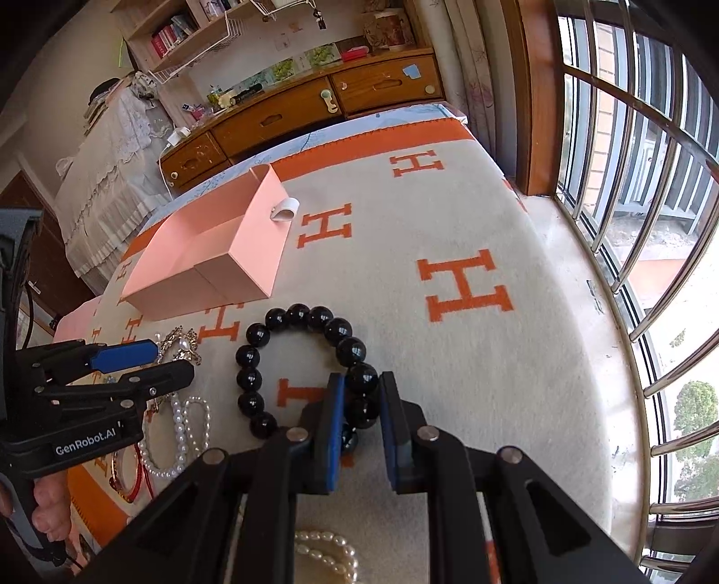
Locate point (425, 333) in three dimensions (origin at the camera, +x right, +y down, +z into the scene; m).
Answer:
(0.033, 0.012, 0.138)

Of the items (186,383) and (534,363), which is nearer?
(534,363)

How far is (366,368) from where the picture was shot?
122 millimetres

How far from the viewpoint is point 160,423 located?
0.16 m

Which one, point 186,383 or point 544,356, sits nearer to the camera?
point 544,356

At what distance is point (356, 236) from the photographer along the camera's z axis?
19.5cm

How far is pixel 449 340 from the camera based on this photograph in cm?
13.1

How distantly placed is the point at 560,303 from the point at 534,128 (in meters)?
0.65

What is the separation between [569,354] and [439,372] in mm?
68

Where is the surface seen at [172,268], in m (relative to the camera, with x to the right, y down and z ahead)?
(-0.227, -0.050, 0.273)

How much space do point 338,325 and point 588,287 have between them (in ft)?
2.00

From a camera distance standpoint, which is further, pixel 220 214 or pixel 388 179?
pixel 220 214

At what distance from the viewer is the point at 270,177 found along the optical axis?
20.3 centimetres

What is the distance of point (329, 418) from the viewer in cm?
8.2

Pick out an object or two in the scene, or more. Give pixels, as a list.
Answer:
- black bead bracelet (305, 364)

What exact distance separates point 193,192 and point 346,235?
1.420 feet

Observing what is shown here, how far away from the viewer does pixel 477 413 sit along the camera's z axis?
108 mm

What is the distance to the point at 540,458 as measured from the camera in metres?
0.09
